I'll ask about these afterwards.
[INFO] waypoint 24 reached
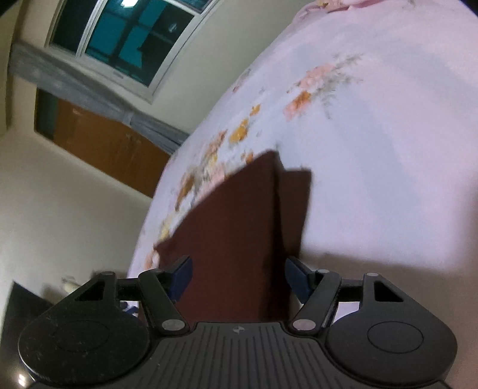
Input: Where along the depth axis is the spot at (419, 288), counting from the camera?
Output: 3.6 in.
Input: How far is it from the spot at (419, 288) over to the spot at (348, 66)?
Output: 11.0 in.
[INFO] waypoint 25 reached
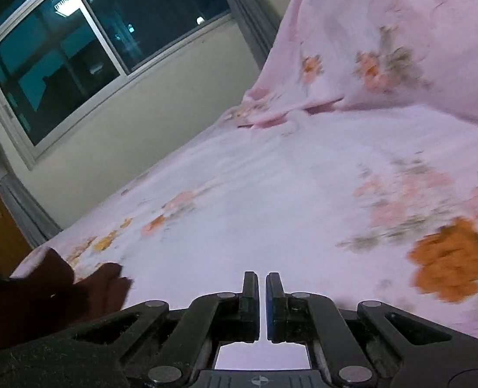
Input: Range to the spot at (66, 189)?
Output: 76.1 in.
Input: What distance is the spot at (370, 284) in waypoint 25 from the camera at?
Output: 7.5 in.
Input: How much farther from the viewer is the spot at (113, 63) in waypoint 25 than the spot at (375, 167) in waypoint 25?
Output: 58.1 in.
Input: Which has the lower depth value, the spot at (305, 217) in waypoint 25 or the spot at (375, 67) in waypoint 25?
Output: The spot at (305, 217) in waypoint 25.
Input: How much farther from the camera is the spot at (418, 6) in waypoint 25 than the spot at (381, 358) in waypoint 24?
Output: 7.9 in.
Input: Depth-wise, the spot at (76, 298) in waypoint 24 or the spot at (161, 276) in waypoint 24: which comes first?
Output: The spot at (76, 298) in waypoint 24.
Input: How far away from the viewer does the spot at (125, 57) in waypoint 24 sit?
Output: 57.1 in.
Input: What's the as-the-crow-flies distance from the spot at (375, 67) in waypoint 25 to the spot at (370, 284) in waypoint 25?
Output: 10.9 in.
